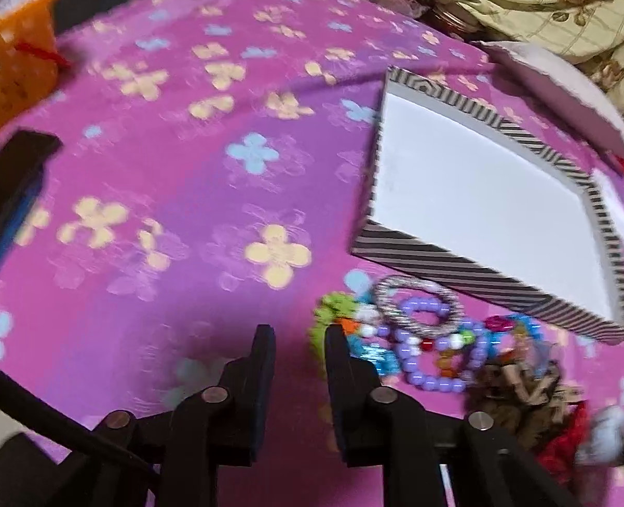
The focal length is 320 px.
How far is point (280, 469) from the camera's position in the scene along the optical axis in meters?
0.135

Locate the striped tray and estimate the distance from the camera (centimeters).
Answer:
(436, 267), 19.6 centimeters

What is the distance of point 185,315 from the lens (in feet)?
0.538

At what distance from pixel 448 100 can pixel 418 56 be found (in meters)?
0.181

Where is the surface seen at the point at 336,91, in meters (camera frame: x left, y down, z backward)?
(-0.026, -0.167, -0.299)

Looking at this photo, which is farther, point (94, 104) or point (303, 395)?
point (94, 104)

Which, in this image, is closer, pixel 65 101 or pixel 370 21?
pixel 65 101

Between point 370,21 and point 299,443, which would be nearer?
point 299,443

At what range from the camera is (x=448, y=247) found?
8.90 inches

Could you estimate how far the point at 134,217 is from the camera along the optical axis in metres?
0.185

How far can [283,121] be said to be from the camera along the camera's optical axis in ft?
0.845

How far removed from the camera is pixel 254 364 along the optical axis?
92mm

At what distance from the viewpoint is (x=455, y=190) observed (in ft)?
0.857

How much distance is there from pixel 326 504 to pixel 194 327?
121mm

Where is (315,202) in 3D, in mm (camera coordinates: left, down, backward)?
(-3, -35, -221)

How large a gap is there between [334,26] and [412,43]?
14.9cm

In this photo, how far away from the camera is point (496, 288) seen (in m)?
0.191

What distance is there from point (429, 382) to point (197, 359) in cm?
12.8
